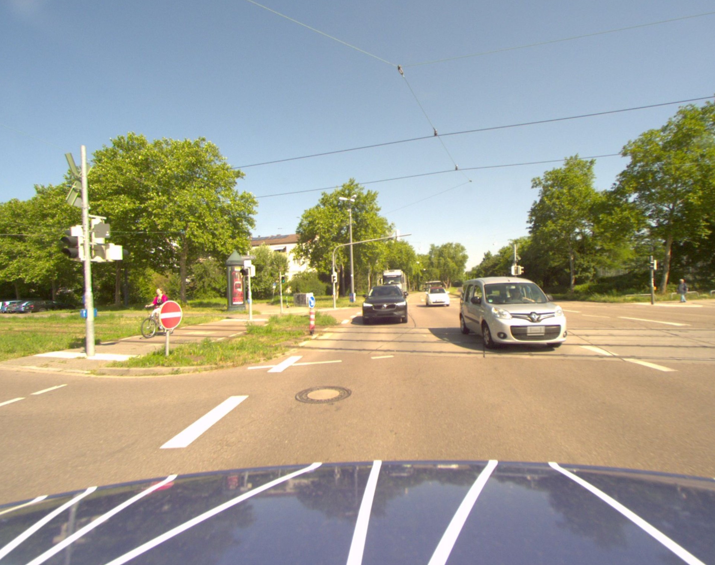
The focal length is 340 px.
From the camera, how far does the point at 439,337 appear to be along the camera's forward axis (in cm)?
1058

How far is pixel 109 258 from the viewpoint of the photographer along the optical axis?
9157mm

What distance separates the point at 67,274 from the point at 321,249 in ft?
137

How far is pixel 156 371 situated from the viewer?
273 inches

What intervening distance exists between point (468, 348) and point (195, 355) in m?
6.87

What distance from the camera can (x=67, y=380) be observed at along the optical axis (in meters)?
7.06

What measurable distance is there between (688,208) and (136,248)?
4741 centimetres

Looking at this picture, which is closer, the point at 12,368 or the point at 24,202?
the point at 12,368

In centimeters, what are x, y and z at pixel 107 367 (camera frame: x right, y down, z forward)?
(-548, 189, 785)

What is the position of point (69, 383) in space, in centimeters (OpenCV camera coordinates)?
(-544, 192, 680)

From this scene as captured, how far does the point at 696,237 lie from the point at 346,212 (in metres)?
35.3

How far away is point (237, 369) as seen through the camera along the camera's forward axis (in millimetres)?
7178

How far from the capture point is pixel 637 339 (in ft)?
29.2

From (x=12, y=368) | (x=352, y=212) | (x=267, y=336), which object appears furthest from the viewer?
(x=352, y=212)

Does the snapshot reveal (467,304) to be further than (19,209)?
No

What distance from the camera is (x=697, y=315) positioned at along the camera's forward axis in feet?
45.0

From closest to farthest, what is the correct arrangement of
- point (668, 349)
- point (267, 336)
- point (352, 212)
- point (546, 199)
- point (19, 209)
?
point (668, 349)
point (267, 336)
point (546, 199)
point (352, 212)
point (19, 209)

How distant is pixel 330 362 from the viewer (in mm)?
7907

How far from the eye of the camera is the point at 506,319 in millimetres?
8251

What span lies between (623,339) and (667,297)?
20.8m

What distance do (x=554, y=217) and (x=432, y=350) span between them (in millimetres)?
35416

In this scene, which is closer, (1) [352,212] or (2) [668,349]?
(2) [668,349]

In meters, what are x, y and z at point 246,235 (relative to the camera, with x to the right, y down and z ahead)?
(-10.92, -4.64, 34.97)
